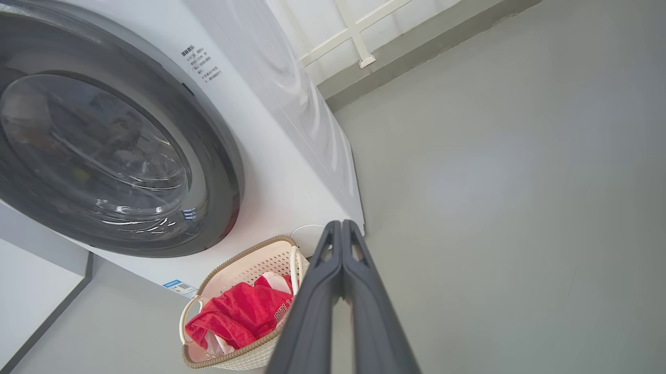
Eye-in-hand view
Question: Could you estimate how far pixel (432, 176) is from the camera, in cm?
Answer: Measured from the camera, pixel (432, 176) is 60.9 centimeters away.

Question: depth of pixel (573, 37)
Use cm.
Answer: The z-distance from the camera to pixel (573, 37) is 67.6 centimeters.

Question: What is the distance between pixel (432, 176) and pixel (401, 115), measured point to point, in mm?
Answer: Going straight from pixel (432, 176) to pixel (401, 115) covers 336 millimeters.

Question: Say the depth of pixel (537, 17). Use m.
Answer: The range from the camera to pixel (537, 17) is 0.838 meters.

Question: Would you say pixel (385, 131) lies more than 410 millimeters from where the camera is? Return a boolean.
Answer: true

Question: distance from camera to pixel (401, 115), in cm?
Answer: The distance from the camera to pixel (401, 115) is 86.5 centimeters.

